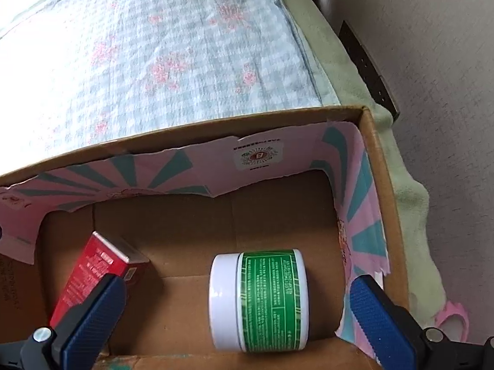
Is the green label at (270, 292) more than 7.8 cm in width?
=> no
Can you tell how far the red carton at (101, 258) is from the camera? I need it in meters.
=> 0.187 m
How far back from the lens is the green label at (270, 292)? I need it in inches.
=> 5.6 in
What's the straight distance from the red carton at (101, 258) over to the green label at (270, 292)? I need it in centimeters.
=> 13.2 cm
